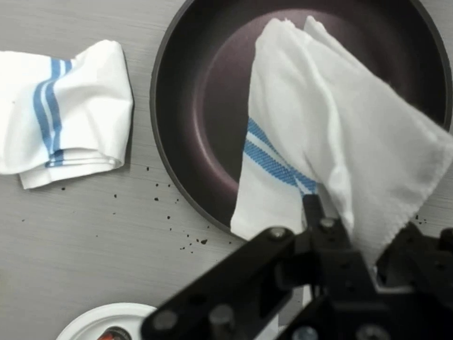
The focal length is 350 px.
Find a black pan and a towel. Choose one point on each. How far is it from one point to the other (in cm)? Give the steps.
Black pan: pixel (383, 29), depth ≈ 38.9 cm
Towel: pixel (61, 98), depth ≈ 39.8 cm
Offset across the image ≈ 37.6 cm
Depth offset = 39.8 − 38.9 = 0.9 cm
Total distance = √(offset across the image² + depth offset²) = √(37.6² + 0.9²) = 37.6 cm
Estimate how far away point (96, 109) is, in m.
0.408
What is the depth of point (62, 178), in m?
0.427
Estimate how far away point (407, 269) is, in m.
0.106
